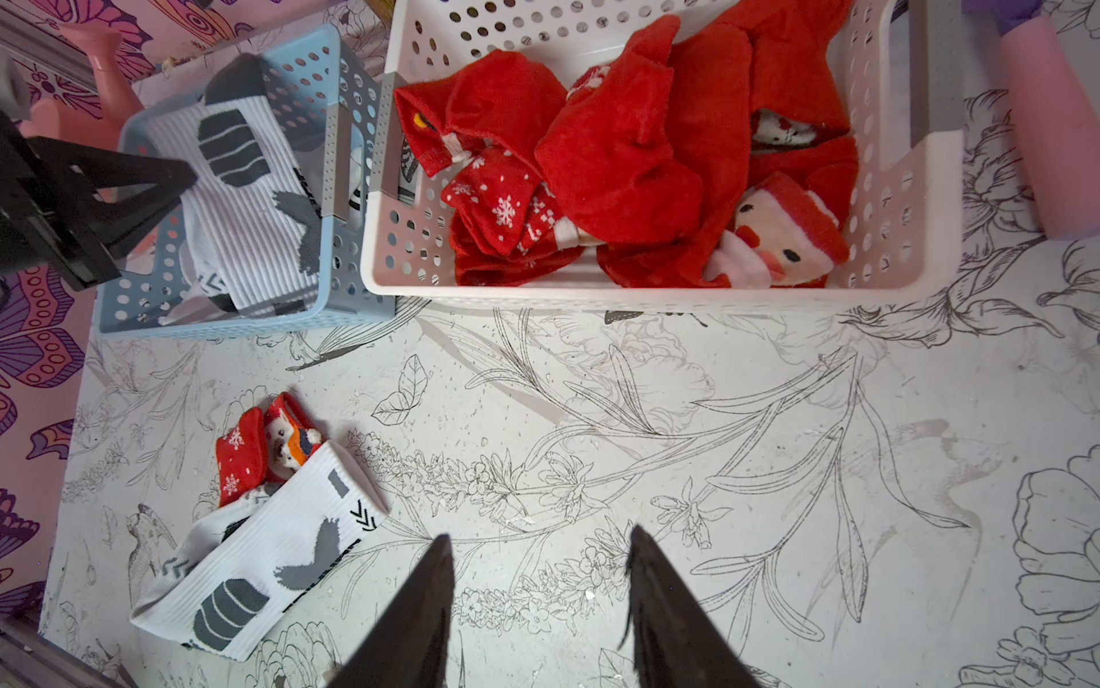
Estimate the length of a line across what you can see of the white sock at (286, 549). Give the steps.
Physical size ~ 20.4 cm
Endpoints: (179, 642), (368, 479)
Size in the image = sqrt((368 - 179)**2 + (642 - 479)**2) = 250 px
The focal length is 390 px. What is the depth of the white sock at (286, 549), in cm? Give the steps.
Depth = focal length * physical size / size in the image = 390 * 20.4 / 250 = 31.8 cm
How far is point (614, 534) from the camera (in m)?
0.257
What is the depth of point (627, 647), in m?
0.246
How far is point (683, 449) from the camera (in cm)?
24.8
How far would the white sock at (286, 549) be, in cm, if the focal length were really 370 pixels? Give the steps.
Depth = focal length * physical size / size in the image = 370 * 20.4 / 250 = 30.2 cm
